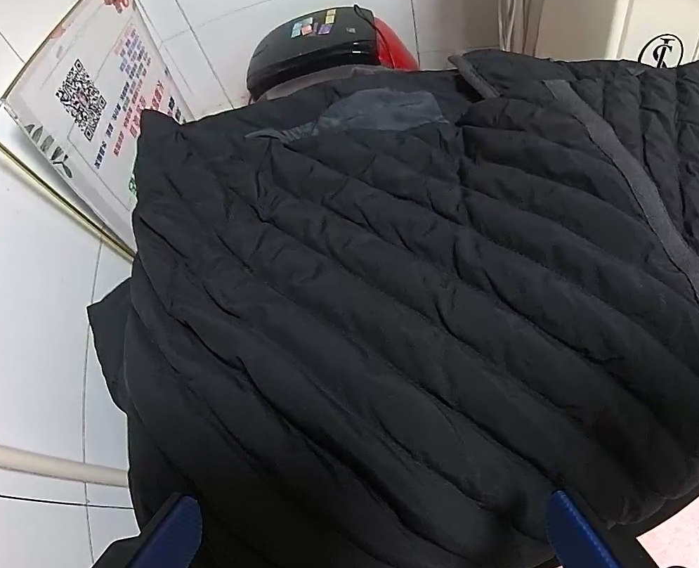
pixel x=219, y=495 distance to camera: 5.0 inches.
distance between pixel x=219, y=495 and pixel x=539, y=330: 5.0 inches.
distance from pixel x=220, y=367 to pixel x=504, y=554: 4.6 inches.
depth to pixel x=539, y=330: 5.7 inches.
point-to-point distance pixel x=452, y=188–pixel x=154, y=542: 6.9 inches.
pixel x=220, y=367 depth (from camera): 5.6 inches.
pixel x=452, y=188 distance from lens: 7.4 inches.
